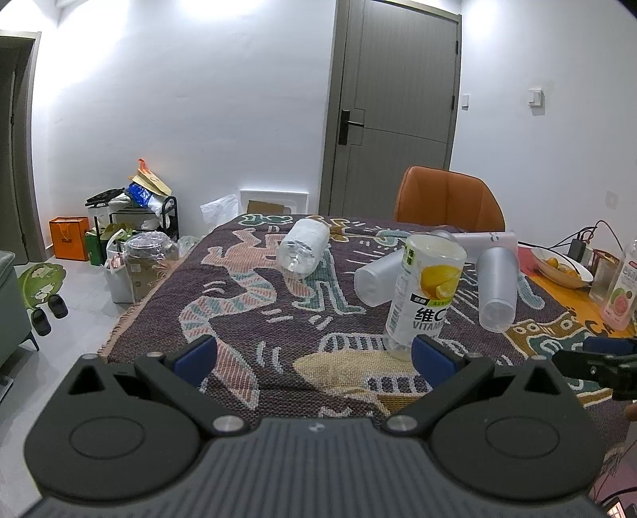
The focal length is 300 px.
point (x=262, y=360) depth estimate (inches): 11.0
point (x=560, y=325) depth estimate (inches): 14.0
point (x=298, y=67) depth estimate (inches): 61.2
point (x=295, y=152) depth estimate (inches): 71.0
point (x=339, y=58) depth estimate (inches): 60.6
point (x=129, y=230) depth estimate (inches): 66.9
